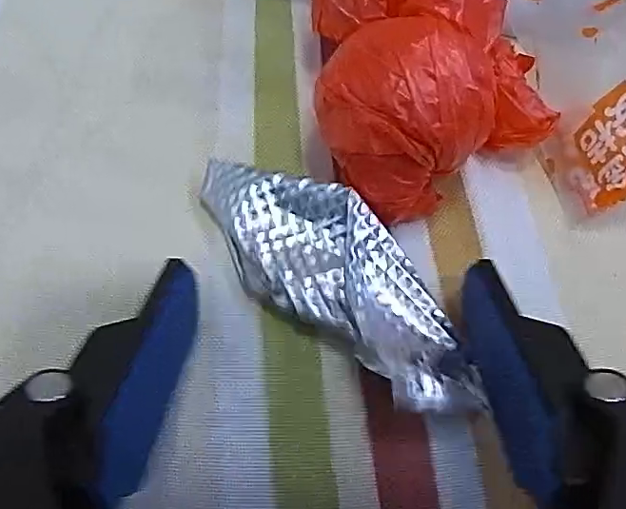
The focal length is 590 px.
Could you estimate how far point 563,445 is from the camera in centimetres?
7.1

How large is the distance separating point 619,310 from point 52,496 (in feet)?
0.42

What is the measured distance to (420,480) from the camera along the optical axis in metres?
0.11

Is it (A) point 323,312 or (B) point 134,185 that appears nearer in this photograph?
(A) point 323,312

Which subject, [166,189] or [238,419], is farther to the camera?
[166,189]

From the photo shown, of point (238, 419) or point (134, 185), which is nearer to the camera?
point (238, 419)

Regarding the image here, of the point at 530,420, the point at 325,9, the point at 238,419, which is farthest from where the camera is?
the point at 325,9

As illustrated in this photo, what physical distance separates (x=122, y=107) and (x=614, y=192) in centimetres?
13.3

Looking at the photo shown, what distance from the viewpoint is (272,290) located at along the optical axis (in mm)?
126

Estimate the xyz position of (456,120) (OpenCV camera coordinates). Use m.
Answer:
(0.028, -0.026, 0.111)

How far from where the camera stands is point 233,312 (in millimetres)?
127

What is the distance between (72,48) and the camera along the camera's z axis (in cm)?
16.3

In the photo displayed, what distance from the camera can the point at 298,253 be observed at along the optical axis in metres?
0.12

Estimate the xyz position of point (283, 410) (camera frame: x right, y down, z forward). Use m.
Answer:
(-0.006, 0.032, 0.118)

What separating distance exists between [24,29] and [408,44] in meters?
0.13

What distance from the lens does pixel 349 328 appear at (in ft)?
0.39

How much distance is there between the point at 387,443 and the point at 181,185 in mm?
78

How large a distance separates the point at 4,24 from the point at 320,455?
16.4 centimetres

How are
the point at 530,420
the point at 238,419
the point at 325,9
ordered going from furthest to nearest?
the point at 325,9 > the point at 238,419 > the point at 530,420

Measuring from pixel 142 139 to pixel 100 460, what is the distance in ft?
0.31

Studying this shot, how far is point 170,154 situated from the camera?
0.15 m

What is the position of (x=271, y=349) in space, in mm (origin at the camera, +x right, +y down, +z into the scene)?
(-9, 20, 124)

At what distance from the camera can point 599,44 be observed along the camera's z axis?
13.0cm
